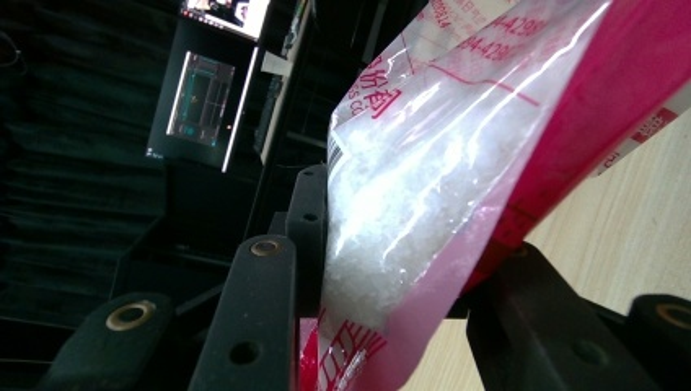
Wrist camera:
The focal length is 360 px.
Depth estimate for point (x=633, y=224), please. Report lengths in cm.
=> 19.6 centimetres.
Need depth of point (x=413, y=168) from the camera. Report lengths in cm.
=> 7.2 centimetres.
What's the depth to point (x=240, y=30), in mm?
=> 1531 millimetres.
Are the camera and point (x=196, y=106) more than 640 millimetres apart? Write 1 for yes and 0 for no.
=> 1
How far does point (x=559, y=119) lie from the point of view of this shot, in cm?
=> 5.6 centimetres.
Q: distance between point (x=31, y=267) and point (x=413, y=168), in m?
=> 2.509 metres.
